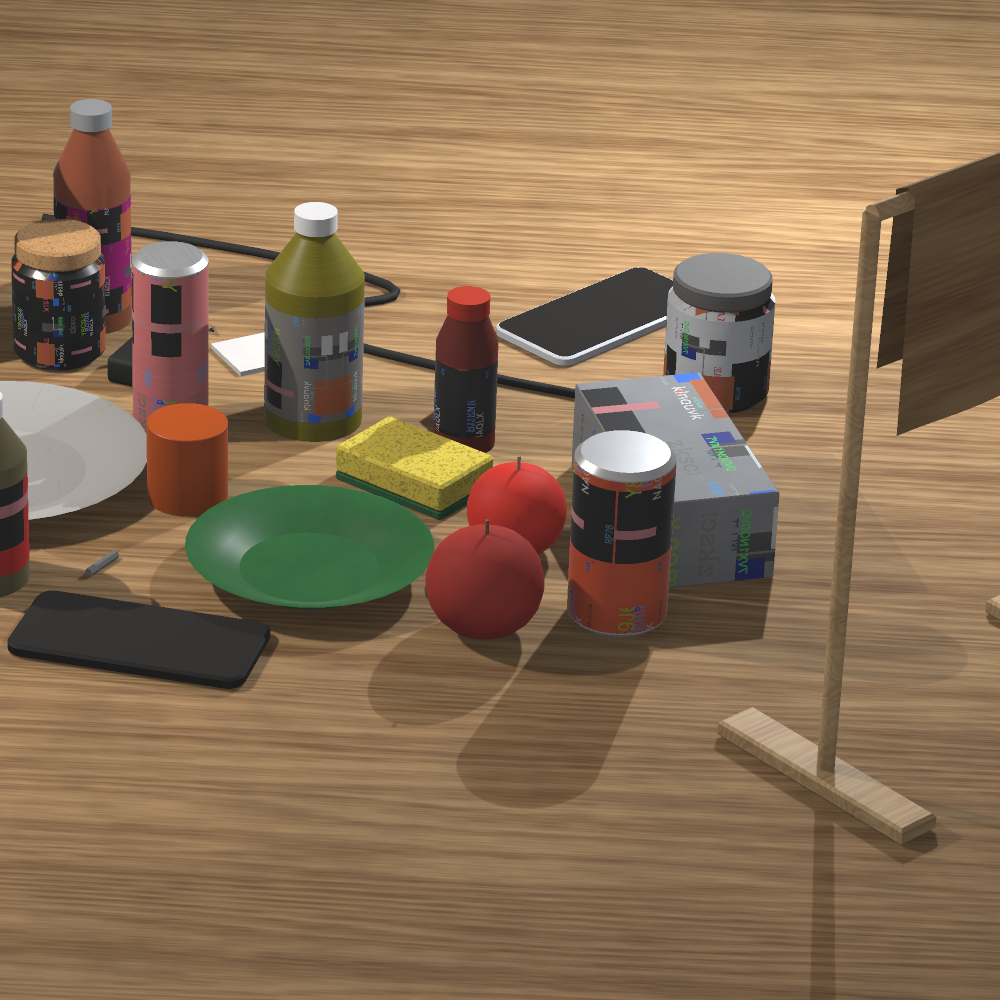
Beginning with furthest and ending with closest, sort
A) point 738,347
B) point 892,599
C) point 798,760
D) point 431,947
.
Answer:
point 738,347, point 892,599, point 798,760, point 431,947

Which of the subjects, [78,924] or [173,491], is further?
[173,491]

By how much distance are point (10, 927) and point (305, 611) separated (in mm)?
402

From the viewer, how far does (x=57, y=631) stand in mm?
2718

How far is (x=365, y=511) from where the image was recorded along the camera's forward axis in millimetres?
2858

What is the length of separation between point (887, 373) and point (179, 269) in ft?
1.787

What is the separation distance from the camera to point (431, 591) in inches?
107.18

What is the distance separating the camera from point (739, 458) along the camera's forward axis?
283.5 centimetres

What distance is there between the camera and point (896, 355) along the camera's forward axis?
250.5 cm

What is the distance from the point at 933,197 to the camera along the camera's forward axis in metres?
2.440

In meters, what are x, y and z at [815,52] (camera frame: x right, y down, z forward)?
(0.271, -0.385, 3.628)

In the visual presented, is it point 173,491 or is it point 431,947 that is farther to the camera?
point 173,491

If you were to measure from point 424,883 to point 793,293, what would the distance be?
856 millimetres

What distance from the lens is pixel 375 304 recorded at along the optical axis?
10.390 ft

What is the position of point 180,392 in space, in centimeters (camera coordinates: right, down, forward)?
(-22.3, -7.5, 294.7)

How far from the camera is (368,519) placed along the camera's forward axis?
9.359 feet

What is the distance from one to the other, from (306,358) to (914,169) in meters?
0.691
